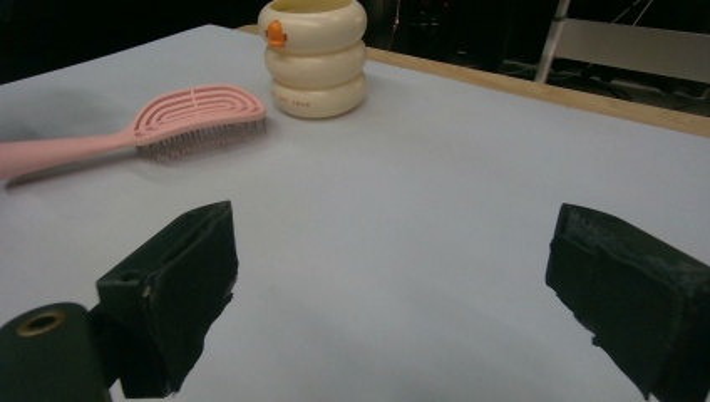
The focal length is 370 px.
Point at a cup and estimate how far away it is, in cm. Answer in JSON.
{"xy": [313, 57], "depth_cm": 32.7}
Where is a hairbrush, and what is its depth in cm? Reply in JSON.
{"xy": [180, 118], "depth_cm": 31.4}
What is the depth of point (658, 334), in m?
0.060
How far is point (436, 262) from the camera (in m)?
0.226
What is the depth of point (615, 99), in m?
0.426
